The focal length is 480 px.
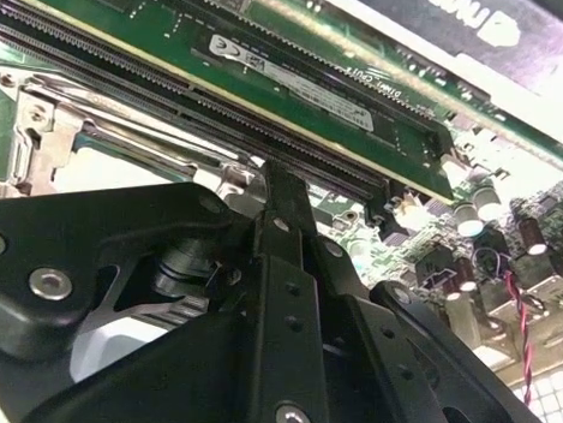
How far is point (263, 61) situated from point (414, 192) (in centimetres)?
6.6

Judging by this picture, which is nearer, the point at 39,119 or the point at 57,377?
the point at 57,377

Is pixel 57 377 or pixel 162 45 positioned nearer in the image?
pixel 57 377

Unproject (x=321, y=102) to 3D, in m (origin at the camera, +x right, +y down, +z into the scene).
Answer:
(0.010, -0.028, 0.125)

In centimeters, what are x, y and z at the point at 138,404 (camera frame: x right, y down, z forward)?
(-1.9, 2.6, 6.2)

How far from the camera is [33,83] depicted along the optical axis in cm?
14.3

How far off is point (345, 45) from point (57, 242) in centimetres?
5.5

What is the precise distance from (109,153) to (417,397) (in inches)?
4.87

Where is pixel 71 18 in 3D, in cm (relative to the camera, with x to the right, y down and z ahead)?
(-4.5, -4.1, 9.7)

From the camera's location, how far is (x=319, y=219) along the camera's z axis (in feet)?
0.597

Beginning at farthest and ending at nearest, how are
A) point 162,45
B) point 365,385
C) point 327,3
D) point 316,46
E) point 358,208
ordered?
point 358,208, point 316,46, point 162,45, point 365,385, point 327,3

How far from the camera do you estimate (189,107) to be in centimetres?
14.7

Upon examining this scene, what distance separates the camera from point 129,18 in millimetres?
107

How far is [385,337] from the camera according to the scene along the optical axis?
0.093 meters

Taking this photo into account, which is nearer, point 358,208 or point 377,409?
point 377,409

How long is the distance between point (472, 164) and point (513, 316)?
0.237 feet

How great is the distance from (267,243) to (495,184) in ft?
0.319

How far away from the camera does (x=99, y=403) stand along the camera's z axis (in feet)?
0.195

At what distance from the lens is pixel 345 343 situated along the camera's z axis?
0.093m

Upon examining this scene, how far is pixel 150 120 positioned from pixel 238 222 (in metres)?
0.056

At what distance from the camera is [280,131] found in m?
0.150

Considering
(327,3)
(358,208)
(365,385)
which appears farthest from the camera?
(358,208)

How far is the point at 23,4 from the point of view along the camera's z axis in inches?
4.86
